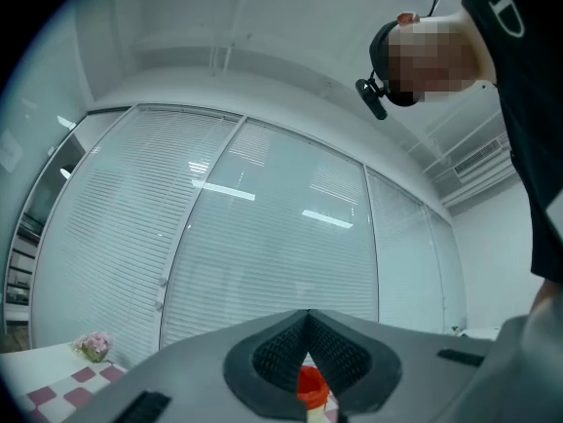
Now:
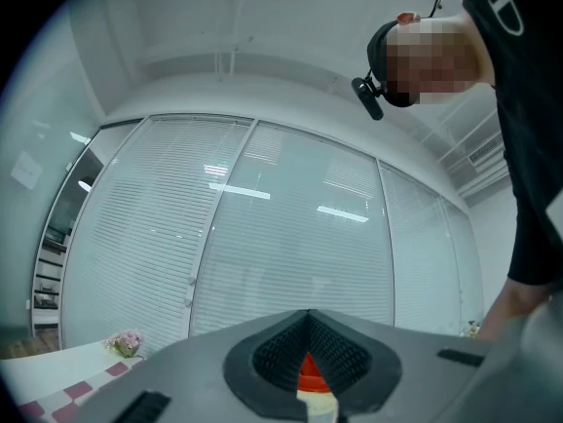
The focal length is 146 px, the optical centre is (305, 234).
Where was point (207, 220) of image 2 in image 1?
[183, 217]
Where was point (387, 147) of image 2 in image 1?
[374, 154]
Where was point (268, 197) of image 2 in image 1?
[251, 197]
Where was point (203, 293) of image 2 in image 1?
[177, 297]
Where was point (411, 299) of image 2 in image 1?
[395, 305]
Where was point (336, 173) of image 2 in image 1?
[323, 177]
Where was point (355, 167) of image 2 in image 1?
[342, 171]
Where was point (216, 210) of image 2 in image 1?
[193, 207]
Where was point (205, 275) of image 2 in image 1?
[179, 276]
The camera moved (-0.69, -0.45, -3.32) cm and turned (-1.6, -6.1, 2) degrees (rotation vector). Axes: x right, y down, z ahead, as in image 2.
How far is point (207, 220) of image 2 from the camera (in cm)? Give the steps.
In image 1: (183, 217)
Lens distortion: too large to triangulate
Estimated depth ≈ 64.7 cm
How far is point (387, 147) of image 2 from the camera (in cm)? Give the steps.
In image 1: (374, 154)
Lens distortion: too large to triangulate
Estimated depth ≈ 136.8 cm
